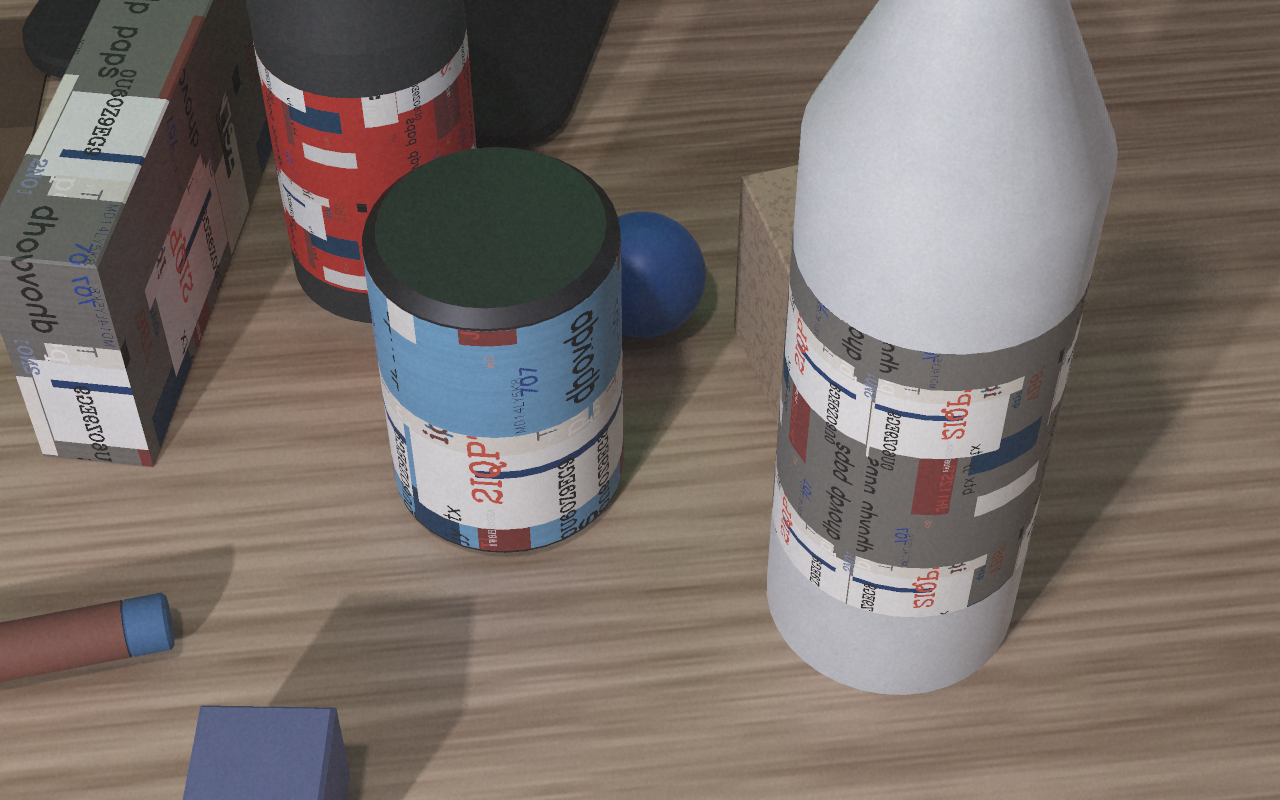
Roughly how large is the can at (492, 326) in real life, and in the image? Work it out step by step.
Real size ≈ 12.6 cm
Edges: (489, 147), (497, 551)
Size in pixels = √((497 - 489)² + (551 - 147)²) = 404 px
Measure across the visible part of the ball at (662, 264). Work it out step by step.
Real size ≈ 3.9 cm
Edges: (661, 214), (665, 332)
Size in pixels = √((665 - 661)² + (332 - 214)²) = 118 px
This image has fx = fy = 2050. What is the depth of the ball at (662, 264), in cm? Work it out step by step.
Depth = focal length × real size / size in pixels = 2050 × 3.9 / 118 = 67.8 cm
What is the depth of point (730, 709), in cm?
60.7
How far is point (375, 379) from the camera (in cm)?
69.3
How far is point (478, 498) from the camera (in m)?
0.620
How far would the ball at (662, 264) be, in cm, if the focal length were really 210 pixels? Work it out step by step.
Depth = focal length × real size / size in pixels = 210 × 3.9 / 118 = 6.9 cm
